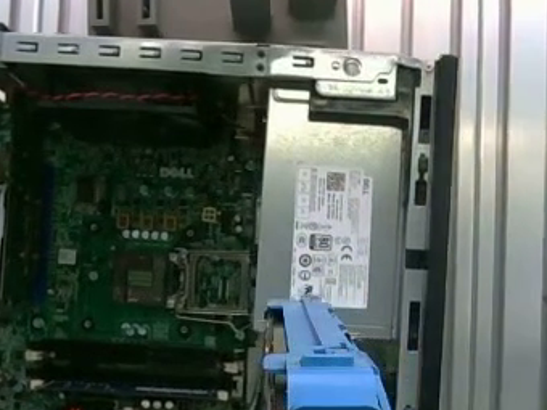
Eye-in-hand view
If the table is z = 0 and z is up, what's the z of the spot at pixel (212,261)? 25 mm
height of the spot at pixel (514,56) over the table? 0 mm
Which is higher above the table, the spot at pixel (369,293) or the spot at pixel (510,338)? the spot at pixel (369,293)
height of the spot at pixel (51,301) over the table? 21 mm
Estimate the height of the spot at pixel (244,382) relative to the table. 17 mm
